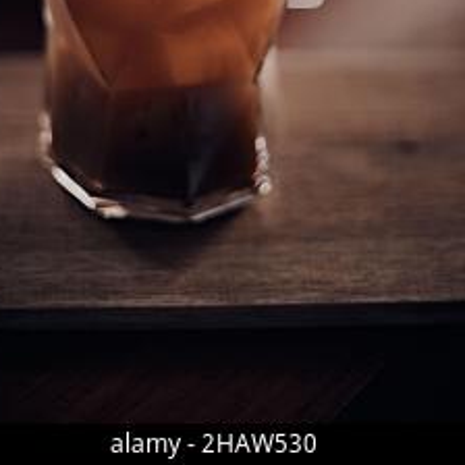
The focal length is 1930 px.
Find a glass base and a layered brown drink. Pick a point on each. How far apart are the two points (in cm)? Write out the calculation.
Glass base: pixel (158, 204), depth ≈ 62.1 cm
Layered brown drink: pixel (162, 3), depth ≈ 60.2 cm
Difference across the image ≈ 6.5 cm
Depth difference = 62.1 - 60.2 = 1.9 cm
Total distance = √(difference across the image² + depth difference²) = √(6.5² + 1.9²) = 6.8 cm
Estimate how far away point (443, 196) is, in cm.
62.4
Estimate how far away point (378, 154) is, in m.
0.647
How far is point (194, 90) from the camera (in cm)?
62.0
